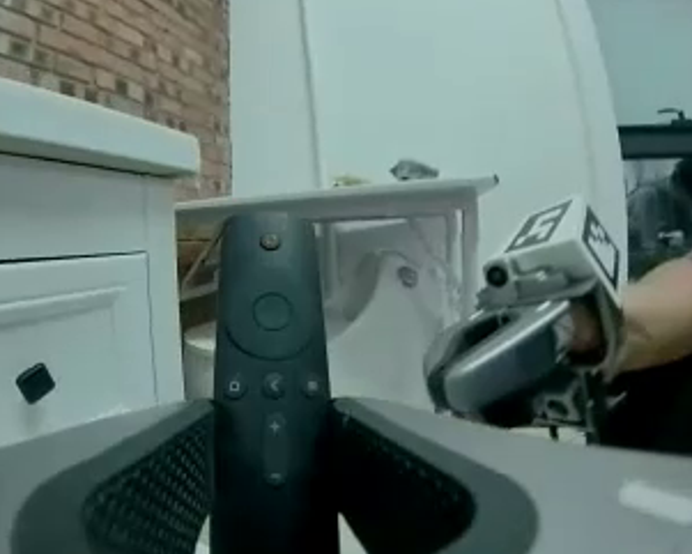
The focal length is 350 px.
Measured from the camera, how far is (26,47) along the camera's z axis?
45.3 cm

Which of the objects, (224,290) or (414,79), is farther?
(414,79)

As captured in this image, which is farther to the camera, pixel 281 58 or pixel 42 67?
pixel 281 58

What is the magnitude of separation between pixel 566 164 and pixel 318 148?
868 millimetres

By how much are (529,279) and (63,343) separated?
408 millimetres

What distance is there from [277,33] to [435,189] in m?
1.185

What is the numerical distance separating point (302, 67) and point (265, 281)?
4.617 ft

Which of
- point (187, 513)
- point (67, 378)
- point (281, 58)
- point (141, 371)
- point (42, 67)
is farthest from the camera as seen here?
point (281, 58)

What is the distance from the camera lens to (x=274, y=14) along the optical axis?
4.018 feet

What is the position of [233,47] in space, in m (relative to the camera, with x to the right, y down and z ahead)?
(-0.473, -1.044, 1.296)

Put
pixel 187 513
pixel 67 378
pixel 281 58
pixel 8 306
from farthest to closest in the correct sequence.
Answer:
1. pixel 281 58
2. pixel 67 378
3. pixel 8 306
4. pixel 187 513

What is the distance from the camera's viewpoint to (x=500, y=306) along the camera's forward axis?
28.0 centimetres

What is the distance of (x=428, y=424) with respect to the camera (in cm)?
9.7

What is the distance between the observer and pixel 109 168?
0.301 metres

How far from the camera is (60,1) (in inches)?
19.79

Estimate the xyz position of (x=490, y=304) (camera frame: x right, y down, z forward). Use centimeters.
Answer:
(11.8, 2.4, 28.9)

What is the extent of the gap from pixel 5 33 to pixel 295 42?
1.090 metres

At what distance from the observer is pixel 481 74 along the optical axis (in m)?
1.079

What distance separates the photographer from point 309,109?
1260 mm

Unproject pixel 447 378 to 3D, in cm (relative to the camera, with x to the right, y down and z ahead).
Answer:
(5.7, 5.6, 19.8)

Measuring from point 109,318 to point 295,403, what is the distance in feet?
1.025

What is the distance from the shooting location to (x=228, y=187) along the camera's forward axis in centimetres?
136.3

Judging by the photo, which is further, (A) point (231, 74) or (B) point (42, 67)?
(A) point (231, 74)
